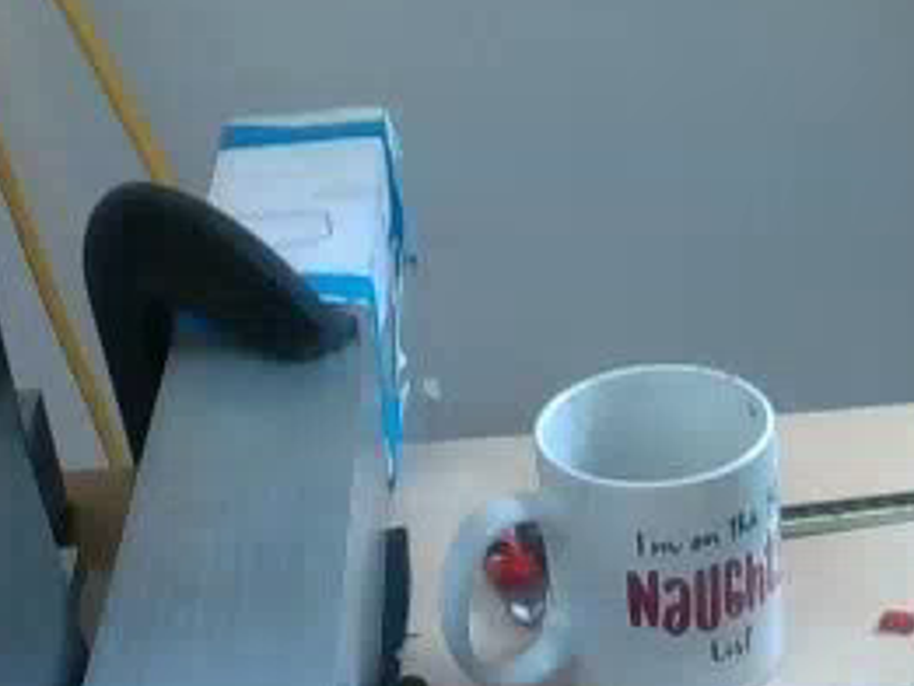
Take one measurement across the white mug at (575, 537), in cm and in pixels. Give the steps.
True span ≈ 11.0 cm
Endpoints: (457, 537), (779, 537)
Apparent span = 779 − 457 = 322 px
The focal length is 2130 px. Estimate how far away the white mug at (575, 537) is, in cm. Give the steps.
Distance = focal length × true span ÷ apparent span = 2130 × 11.0 ÷ 322 = 72.8 cm
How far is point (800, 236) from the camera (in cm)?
140.0
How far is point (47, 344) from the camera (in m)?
1.408
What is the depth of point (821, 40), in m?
1.325
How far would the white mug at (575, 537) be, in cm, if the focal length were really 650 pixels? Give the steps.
Distance = focal length × true span ÷ apparent span = 650 × 11.0 ÷ 322 = 22.2 cm
